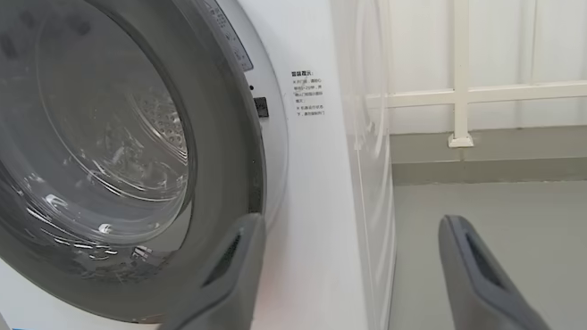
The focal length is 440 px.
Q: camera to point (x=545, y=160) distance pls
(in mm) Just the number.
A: 1097
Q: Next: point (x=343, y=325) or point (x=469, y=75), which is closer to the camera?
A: point (x=343, y=325)
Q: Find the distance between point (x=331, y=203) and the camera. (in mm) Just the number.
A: 475
